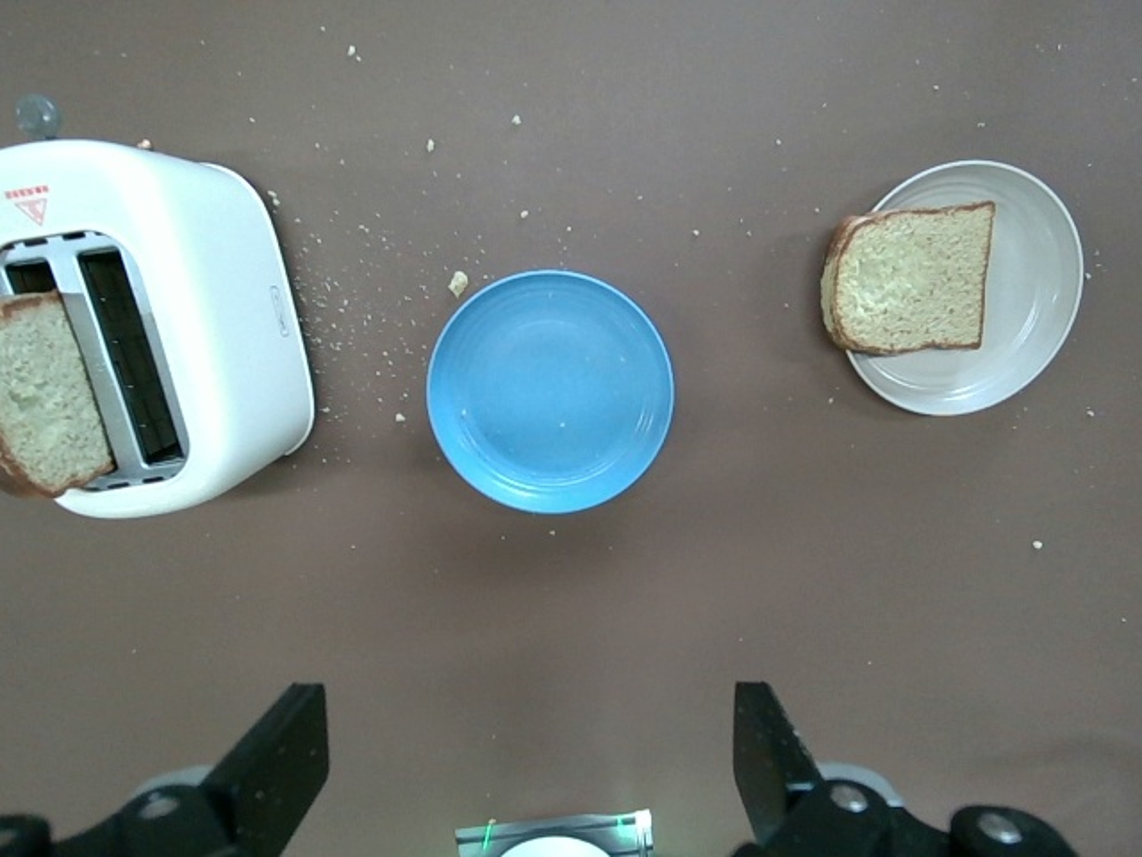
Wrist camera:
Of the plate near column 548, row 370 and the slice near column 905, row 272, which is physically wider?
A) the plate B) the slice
A
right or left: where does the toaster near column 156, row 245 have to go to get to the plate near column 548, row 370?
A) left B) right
B
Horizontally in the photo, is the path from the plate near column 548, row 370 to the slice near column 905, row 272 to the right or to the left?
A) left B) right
B
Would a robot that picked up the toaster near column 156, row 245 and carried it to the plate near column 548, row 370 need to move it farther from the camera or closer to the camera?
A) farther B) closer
A
